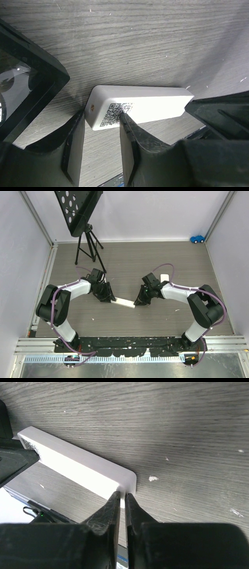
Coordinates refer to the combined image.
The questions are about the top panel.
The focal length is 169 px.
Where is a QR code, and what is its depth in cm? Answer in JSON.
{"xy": [116, 113], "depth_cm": 14.0}
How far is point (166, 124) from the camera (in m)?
0.29
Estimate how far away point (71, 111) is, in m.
0.14
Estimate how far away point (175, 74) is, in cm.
19.5
